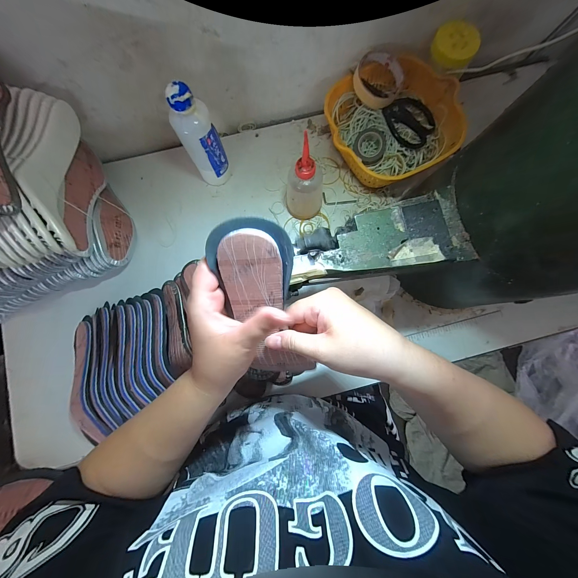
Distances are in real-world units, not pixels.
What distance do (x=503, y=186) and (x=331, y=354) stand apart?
8.53 inches

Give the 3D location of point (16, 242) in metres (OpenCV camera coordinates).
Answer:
(-0.288, -0.049, 0.265)

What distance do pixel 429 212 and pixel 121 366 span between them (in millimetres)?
479

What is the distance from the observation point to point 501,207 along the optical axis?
9.13 inches

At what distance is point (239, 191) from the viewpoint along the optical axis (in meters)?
0.48

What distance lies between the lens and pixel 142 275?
448 mm

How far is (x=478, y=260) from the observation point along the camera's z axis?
280 mm

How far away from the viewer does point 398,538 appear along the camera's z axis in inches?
6.70

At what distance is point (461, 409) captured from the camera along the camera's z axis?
8.94 inches

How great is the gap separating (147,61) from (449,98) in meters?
0.46

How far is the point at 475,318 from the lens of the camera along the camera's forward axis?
447mm

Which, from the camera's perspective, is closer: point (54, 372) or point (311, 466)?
point (311, 466)

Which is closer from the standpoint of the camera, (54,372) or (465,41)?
(465,41)

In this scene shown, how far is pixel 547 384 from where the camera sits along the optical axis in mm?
1051

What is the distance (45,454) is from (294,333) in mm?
496

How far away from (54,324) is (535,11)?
0.94 m

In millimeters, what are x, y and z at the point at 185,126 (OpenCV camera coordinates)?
(-143, -225, 347)

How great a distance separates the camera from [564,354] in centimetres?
106.5

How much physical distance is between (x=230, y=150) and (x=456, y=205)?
405 millimetres

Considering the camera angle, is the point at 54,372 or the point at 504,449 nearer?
the point at 504,449

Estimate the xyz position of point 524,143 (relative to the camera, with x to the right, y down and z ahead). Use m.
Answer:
(0.196, -0.121, 0.208)

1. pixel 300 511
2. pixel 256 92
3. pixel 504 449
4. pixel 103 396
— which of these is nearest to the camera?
pixel 300 511

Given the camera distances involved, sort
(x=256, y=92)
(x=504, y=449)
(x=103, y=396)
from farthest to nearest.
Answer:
(x=256, y=92), (x=103, y=396), (x=504, y=449)
